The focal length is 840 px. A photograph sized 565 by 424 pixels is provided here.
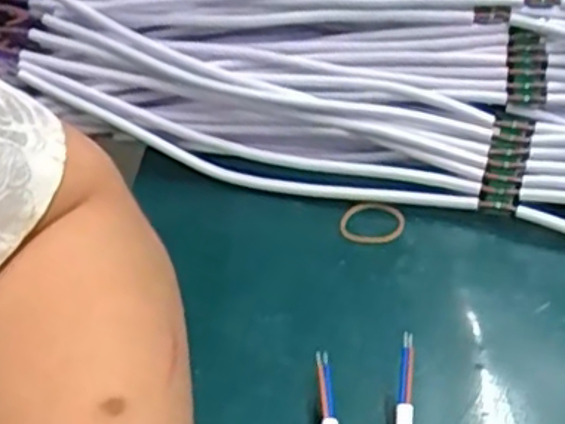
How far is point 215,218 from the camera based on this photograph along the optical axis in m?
0.442

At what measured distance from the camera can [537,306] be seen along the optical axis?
36.8 cm

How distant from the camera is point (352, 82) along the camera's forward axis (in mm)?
457

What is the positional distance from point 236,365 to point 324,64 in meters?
0.191

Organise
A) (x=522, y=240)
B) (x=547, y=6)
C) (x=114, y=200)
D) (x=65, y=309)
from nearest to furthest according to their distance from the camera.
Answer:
1. (x=65, y=309)
2. (x=114, y=200)
3. (x=522, y=240)
4. (x=547, y=6)

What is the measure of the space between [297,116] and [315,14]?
72 mm

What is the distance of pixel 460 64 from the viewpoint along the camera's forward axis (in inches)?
17.90

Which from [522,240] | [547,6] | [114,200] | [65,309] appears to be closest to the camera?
[65,309]

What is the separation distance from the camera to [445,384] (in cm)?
33.5

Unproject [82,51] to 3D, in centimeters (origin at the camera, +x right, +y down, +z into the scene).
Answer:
(-11.1, -9.0, 47.6)

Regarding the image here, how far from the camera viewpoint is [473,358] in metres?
0.344

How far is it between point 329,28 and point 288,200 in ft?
0.359

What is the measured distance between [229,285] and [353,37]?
0.169 metres

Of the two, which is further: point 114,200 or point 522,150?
point 522,150

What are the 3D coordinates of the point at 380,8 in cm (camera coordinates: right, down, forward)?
(5.5, -11.5, 47.4)

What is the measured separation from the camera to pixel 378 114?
441 millimetres

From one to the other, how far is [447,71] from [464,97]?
0.021 m

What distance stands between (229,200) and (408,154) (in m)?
0.098

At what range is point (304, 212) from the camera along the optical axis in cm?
43.6

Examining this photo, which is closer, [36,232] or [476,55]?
[36,232]

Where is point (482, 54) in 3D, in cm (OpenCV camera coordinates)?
(10.8, -8.6, 45.1)

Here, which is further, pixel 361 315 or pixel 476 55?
pixel 476 55

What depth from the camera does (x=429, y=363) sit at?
0.344 metres
